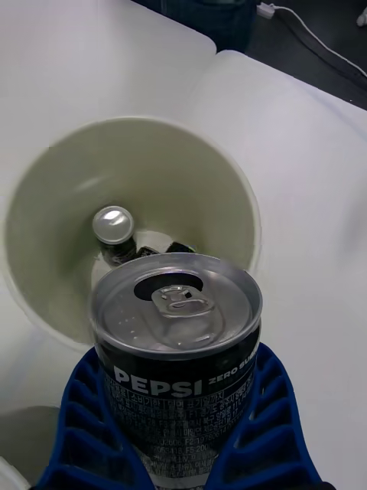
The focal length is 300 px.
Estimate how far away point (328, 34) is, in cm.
176.5
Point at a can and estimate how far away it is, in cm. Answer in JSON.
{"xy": [114, 230], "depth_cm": 35.8}
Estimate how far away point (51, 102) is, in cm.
52.7
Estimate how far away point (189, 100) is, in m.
0.562
